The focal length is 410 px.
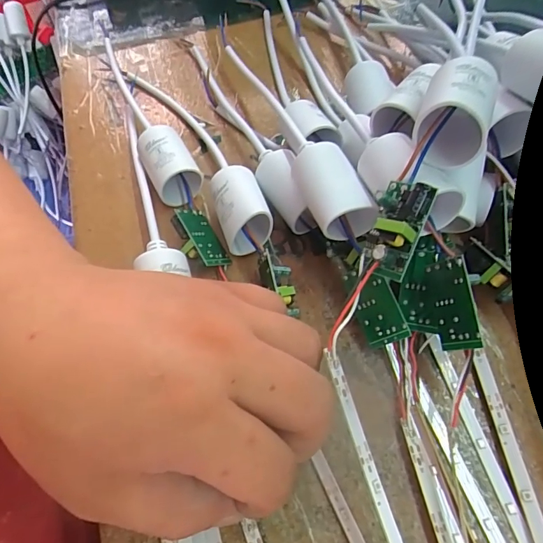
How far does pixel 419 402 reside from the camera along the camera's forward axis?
0.613ft

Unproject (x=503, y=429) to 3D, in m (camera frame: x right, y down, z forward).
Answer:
(0.101, 0.069, 0.178)

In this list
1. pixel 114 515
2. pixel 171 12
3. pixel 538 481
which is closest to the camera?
pixel 114 515

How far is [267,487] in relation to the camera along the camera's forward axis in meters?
0.132

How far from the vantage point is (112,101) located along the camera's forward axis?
30.1 centimetres

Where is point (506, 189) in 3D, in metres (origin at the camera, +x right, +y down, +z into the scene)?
(0.118, -0.041, 0.205)

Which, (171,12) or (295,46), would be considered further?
(171,12)

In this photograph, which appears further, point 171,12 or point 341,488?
point 171,12

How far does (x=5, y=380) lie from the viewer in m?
0.128

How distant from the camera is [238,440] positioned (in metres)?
0.128

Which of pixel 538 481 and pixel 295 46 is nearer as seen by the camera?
pixel 538 481

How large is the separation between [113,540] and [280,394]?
10.3 centimetres

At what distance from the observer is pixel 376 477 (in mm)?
150

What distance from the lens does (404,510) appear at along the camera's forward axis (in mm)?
172

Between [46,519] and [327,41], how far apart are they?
356 millimetres

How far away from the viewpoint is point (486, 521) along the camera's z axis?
16.6 cm

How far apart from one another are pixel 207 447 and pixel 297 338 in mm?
54

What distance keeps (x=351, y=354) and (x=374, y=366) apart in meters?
0.012

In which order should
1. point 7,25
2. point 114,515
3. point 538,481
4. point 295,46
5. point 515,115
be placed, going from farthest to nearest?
point 7,25, point 295,46, point 515,115, point 538,481, point 114,515

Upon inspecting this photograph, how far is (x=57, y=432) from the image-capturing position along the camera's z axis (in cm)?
12.1

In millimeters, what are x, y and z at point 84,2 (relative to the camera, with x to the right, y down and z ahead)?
(-166, -239, 365)

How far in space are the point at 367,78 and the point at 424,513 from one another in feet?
0.817

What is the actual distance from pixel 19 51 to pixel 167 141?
0.538 m
